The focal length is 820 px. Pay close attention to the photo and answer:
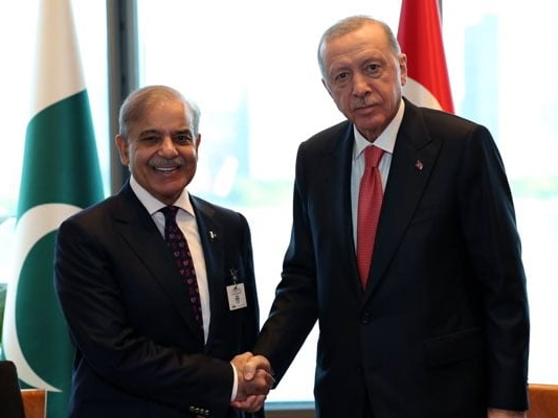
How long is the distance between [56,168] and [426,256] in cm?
221

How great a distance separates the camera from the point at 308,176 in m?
2.53

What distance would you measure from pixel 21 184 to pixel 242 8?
1.61 meters

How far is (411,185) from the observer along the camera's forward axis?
2.27 metres

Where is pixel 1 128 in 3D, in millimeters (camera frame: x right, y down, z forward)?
(-1538, -450, 4542)

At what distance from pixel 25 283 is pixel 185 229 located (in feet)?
5.26

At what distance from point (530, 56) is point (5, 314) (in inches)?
121

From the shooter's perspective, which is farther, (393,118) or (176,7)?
(176,7)

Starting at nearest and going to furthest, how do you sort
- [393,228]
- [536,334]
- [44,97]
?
[393,228], [44,97], [536,334]

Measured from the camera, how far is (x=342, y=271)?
2340 mm

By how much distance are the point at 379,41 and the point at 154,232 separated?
0.87 metres

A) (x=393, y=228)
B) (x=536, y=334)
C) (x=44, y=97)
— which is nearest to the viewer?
(x=393, y=228)

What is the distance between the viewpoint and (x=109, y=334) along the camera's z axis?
7.61 ft

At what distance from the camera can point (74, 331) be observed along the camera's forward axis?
240cm

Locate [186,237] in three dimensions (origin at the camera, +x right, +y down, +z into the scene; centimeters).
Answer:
(-28, 9, 249)

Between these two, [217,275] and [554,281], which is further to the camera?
[554,281]

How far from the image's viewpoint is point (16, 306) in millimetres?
3807

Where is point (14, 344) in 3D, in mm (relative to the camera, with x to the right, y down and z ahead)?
(-1223, 626, 3781)

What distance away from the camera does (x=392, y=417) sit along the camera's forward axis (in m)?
2.26

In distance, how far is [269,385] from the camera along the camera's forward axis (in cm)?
253

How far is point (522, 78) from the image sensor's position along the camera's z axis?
455 cm

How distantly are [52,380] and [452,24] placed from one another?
281cm

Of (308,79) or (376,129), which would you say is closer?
(376,129)
